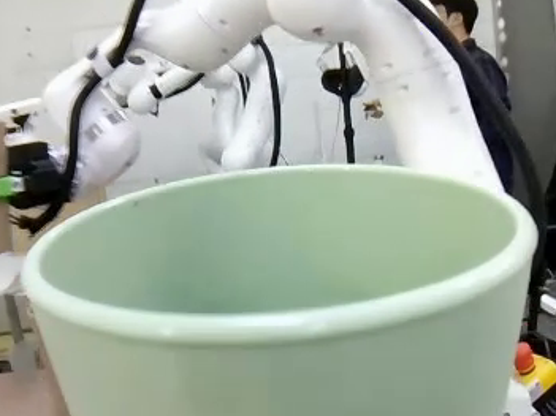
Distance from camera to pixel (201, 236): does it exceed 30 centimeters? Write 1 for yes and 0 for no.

0

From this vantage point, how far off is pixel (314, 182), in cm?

I'd say 12.6 centimeters.

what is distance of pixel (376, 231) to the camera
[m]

The depth is 0.122 meters.

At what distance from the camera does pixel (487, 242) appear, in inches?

Pixel (487, 242) sits about 3.9 inches away.

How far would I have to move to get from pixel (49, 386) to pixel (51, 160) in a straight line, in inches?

That's roughly 12.7 inches.

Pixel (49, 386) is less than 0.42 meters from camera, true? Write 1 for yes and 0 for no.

0

